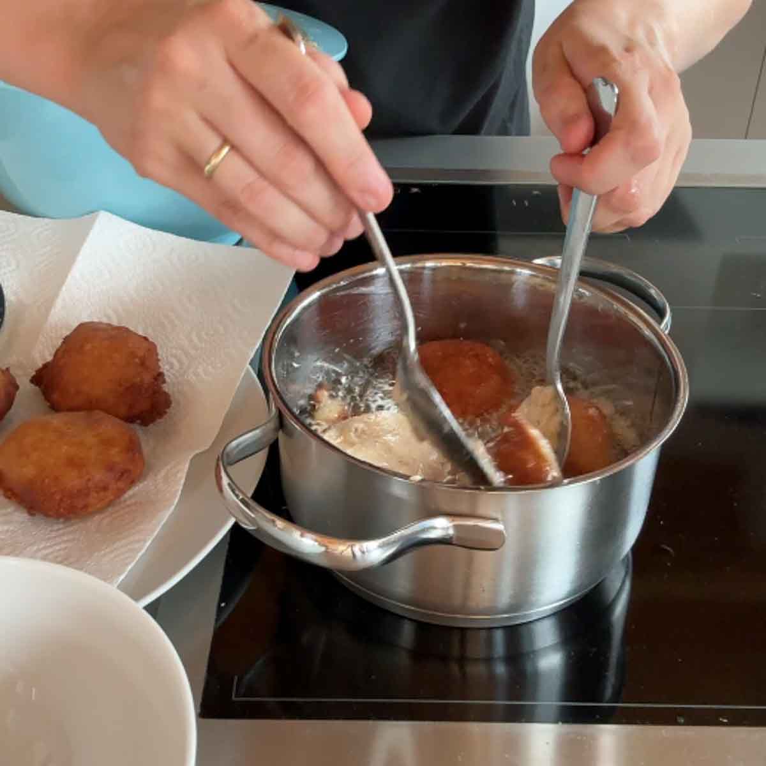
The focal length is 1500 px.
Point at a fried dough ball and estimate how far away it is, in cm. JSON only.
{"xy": [105, 374], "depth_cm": 74.5}
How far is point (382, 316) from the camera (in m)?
0.76
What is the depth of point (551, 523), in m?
0.61
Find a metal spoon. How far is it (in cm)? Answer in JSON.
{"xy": [410, 367], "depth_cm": 71.2}
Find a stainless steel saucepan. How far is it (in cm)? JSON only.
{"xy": [445, 519], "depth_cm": 59.7}
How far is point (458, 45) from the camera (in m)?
0.97
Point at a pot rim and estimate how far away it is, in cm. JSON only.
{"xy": [491, 265], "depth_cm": 74.0}
